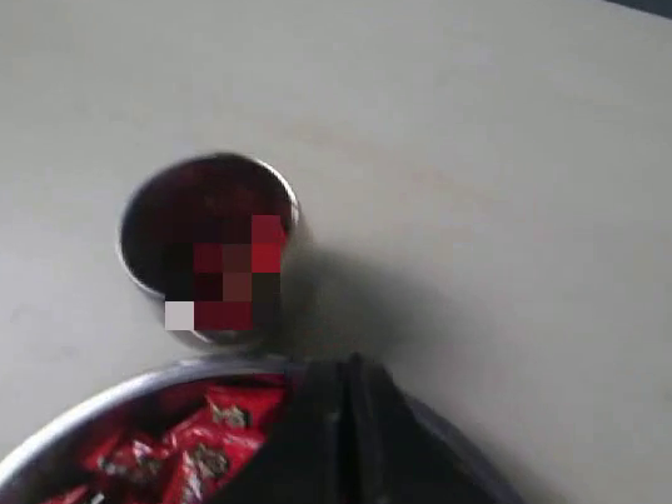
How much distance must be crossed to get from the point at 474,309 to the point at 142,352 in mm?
155

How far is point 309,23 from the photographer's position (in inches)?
14.89

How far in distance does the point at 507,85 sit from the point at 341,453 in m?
0.301

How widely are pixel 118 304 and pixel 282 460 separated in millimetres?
241

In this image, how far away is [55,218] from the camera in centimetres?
32.5

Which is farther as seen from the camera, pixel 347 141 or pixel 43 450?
pixel 347 141

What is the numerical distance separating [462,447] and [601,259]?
12.5cm

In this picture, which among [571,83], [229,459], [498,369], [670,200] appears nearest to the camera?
[229,459]

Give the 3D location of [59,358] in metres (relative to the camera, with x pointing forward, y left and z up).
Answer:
(0.290, 0.127, -0.049)

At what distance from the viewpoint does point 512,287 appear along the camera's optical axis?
0.289m

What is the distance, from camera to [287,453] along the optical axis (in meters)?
0.082

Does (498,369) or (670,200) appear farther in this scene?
(670,200)

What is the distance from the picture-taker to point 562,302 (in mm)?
284

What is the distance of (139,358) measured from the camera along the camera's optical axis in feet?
0.943

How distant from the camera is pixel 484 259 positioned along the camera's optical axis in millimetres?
297

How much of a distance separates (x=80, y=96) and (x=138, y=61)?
0.130 feet

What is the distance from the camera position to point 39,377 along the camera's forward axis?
0.942ft

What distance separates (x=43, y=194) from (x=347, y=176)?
0.162m

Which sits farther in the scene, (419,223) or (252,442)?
(419,223)

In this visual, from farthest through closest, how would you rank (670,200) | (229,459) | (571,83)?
(571,83), (670,200), (229,459)

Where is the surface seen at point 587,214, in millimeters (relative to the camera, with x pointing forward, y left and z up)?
(304, -125, 19)

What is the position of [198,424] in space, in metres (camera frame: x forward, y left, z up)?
(0.245, 0.054, -0.067)

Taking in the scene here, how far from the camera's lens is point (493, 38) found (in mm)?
361
